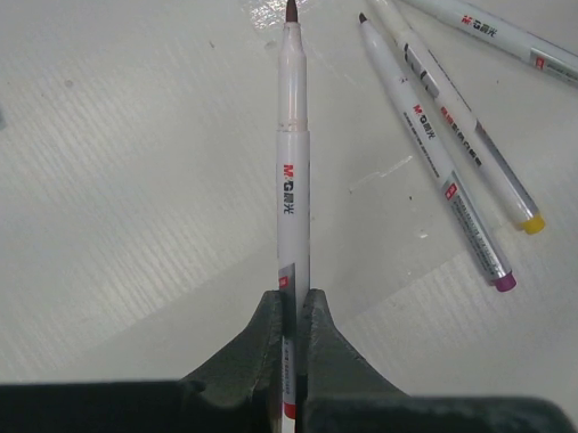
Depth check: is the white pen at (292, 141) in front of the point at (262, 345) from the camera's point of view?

No

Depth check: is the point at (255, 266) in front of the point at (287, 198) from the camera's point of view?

No

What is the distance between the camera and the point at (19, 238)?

0.194 m

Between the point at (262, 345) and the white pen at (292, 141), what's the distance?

0.057 m

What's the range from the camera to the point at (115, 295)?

0.195 m

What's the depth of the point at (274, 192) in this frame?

0.190 m

